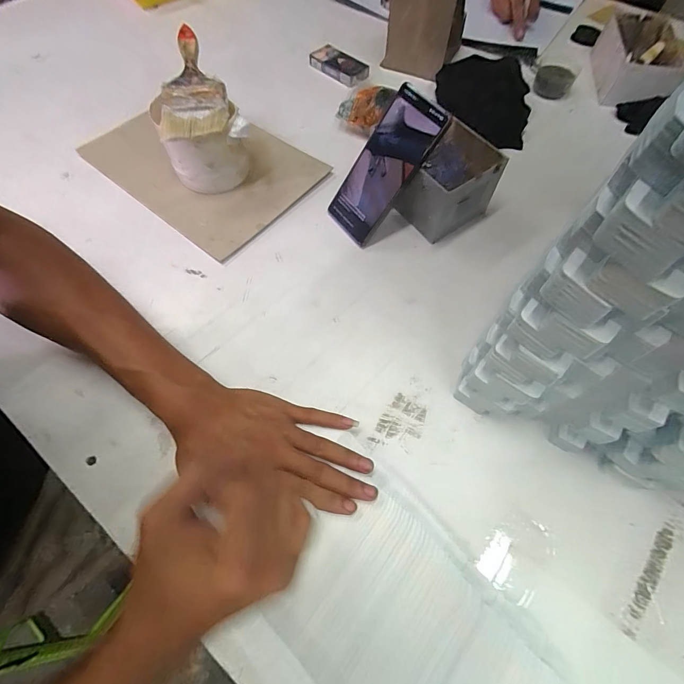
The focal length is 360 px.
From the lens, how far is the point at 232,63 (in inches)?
28.73

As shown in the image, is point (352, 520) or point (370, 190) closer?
point (352, 520)

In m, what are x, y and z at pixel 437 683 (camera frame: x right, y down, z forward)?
(0.066, 0.236, 0.252)

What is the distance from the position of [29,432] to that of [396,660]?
37.8 centimetres

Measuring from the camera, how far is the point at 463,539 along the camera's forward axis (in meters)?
0.30

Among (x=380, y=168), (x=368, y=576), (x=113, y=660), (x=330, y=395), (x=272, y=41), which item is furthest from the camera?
(x=272, y=41)

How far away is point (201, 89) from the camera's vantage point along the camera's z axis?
44.3 centimetres

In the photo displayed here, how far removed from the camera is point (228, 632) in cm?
27.4

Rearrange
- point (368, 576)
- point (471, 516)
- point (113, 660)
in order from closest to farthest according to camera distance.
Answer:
point (113, 660), point (368, 576), point (471, 516)

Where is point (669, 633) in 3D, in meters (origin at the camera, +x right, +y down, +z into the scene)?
(0.258, 0.229, 0.287)

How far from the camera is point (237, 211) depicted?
1.567ft

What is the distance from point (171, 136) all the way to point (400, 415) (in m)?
0.40

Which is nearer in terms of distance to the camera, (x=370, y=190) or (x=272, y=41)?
(x=370, y=190)

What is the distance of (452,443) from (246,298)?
10.81 inches

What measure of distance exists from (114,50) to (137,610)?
898 millimetres

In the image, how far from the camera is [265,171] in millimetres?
509

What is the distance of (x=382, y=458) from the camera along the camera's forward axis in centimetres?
34.1

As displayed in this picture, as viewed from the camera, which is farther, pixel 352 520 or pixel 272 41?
pixel 272 41

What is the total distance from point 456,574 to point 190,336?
1.117ft

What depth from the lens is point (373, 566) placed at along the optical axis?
0.29 m

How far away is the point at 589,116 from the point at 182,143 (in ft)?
1.96

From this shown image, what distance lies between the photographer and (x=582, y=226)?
0.628 ft

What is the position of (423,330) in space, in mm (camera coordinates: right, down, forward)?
(92, -13, 412)
